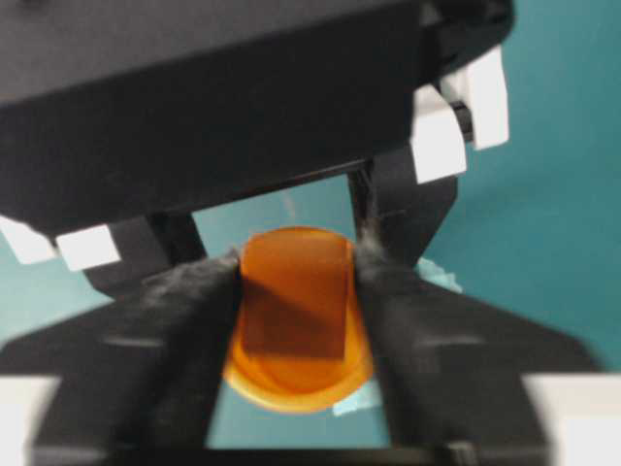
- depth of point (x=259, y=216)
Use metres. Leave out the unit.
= 0.334
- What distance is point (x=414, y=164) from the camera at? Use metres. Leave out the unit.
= 0.174
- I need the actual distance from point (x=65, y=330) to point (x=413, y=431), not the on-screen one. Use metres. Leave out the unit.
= 0.065
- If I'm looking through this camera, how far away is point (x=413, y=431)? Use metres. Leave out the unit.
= 0.118
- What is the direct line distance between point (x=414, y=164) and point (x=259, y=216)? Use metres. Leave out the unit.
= 0.169
